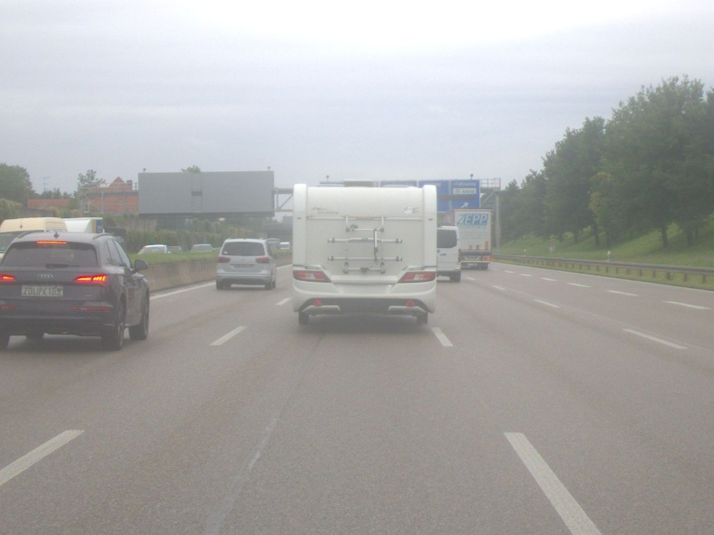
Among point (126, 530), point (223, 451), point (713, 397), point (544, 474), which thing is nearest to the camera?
point (126, 530)

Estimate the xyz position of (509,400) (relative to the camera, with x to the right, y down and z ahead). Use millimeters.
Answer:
(1510, 1307, 17366)

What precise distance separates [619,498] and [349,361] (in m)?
12.1

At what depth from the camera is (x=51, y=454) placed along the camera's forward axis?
41.3ft

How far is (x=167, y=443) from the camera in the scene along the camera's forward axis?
13553 mm

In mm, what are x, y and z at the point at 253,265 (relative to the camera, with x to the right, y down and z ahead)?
(-3306, -56, 56361)

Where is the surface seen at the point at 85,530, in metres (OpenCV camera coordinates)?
(-1.46, 1.41, 9.48)

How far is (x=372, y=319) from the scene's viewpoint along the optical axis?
3137 cm

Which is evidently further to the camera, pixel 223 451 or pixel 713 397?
pixel 713 397

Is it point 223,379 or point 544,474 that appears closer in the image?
point 544,474

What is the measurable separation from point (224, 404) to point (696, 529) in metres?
7.70

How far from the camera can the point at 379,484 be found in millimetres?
11218

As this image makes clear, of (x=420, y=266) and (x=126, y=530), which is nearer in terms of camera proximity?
(x=126, y=530)

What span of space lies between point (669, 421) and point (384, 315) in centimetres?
1643

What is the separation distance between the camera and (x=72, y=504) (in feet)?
33.4

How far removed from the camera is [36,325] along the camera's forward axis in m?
22.0

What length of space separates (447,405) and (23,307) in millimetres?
7290

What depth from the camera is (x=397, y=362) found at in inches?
894

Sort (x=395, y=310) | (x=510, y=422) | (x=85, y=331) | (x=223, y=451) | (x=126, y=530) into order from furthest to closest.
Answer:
(x=395, y=310) → (x=85, y=331) → (x=510, y=422) → (x=223, y=451) → (x=126, y=530)

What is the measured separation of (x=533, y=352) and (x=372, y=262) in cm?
421

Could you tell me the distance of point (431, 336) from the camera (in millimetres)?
29019

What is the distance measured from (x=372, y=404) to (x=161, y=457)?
441 cm

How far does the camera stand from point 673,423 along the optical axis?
15.3m
